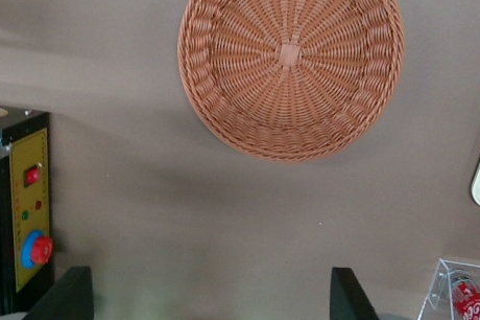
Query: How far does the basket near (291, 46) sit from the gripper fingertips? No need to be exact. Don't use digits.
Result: Forty-five centimetres.
